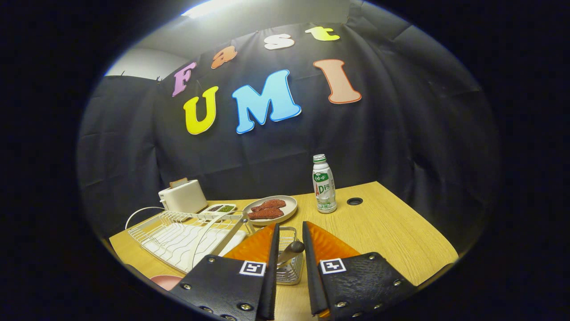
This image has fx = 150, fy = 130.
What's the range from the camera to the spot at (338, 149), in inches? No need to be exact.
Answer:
Roughly 23 in from the viewpoint.
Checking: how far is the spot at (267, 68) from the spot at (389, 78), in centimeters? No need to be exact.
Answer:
~64 cm
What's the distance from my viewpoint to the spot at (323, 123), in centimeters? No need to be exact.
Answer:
Roughly 58 cm.
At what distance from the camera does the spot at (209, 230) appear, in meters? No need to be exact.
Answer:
That's 0.38 m.
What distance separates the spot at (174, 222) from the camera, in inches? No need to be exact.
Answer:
That's 18 in.
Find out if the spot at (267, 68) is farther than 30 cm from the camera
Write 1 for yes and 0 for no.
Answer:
1
